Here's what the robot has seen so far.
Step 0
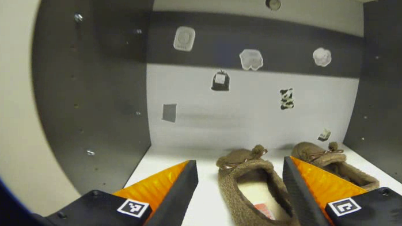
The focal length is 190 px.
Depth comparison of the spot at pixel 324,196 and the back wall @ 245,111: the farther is the back wall @ 245,111.
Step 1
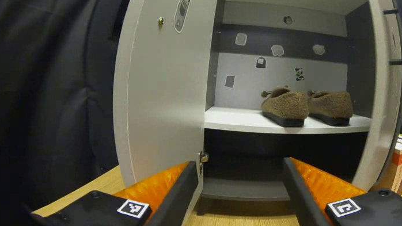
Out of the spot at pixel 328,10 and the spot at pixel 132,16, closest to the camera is the spot at pixel 132,16.
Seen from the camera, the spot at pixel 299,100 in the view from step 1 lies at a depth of 33.8 centimetres.
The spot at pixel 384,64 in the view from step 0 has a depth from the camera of 23.9 centimetres.
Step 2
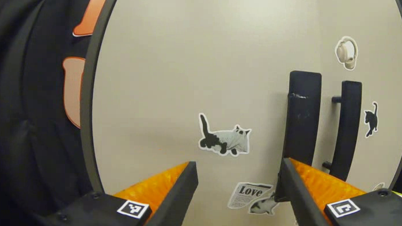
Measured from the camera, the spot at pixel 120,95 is 19.0 centimetres away.
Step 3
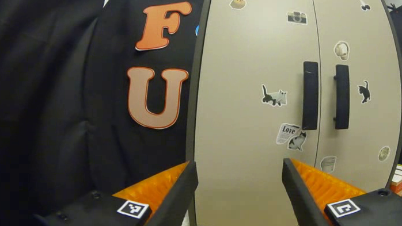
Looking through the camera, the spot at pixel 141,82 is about 88.9 centimetres away.
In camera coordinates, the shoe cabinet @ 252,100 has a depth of 34.7 centimetres.
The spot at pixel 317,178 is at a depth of 10.7 centimetres.
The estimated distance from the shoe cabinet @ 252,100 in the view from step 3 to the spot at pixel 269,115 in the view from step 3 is 5.0 centimetres.
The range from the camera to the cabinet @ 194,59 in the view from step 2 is 18.2 centimetres.
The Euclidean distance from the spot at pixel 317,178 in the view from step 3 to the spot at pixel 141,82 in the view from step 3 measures 89.9 centimetres.
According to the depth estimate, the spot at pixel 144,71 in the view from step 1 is 14.8 centimetres from the camera.
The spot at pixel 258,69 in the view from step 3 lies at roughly 34.1 centimetres from the camera.
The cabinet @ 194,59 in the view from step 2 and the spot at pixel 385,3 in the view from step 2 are 36.9 centimetres apart.
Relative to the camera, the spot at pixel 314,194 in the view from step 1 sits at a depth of 8.8 centimetres.
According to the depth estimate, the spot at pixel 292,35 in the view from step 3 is 31.9 centimetres from the camera.
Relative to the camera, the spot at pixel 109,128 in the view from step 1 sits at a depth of 95.9 centimetres.
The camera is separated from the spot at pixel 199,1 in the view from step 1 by 23.7 centimetres.
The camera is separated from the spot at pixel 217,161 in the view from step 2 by 19.2 centimetres.
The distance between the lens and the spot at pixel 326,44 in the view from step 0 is 30.3 centimetres.
